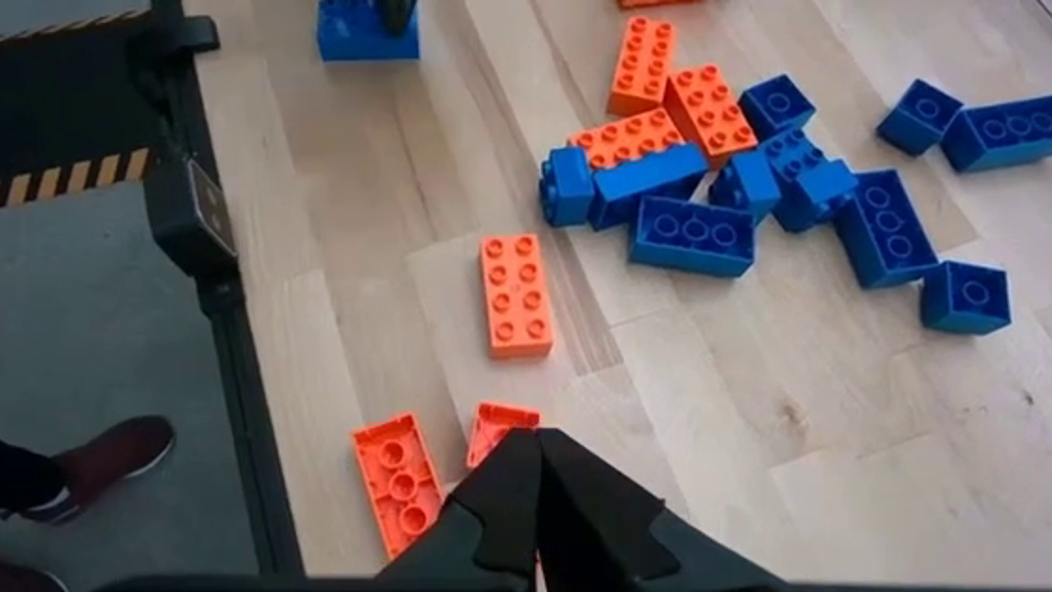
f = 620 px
how far away is the long blue block seen at (x=879, y=227) from the small blue block seen at (x=962, y=300)
Answer in a sentence.
Answer:
The real-world distance between the small blue block seen at (x=962, y=300) and the long blue block seen at (x=879, y=227) is approximately 0.057 meters.
What is the length of the long blue block seen at (x=879, y=227) at its widest or tallest, whichever is longer? Answer in a sentence.
Answer:
Lengthwise, the long blue block seen at (x=879, y=227) comes in at around 0.064 meters.
Range to the small blue block seen at (x=962, y=300)? Answer in a sentence.
Answer:
The small blue block seen at (x=962, y=300) is at a depth of 0.325 meters.
Depth estimate for the long blue block seen at (x=879, y=227), please. Answer in a sentence.
Answer:
In this image, the depth of the long blue block seen at (x=879, y=227) is roughly 0.338 meters.
